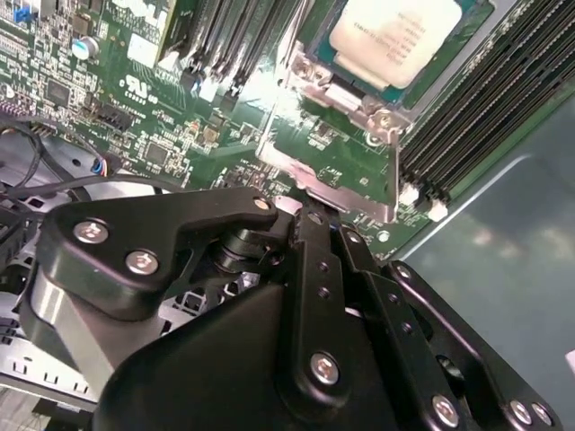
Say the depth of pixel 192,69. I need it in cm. ~16.1 cm
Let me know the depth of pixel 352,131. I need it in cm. ~18.9 cm
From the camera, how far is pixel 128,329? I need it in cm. ~6.9 cm
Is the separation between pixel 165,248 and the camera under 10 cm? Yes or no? yes
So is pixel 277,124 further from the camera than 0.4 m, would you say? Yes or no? no
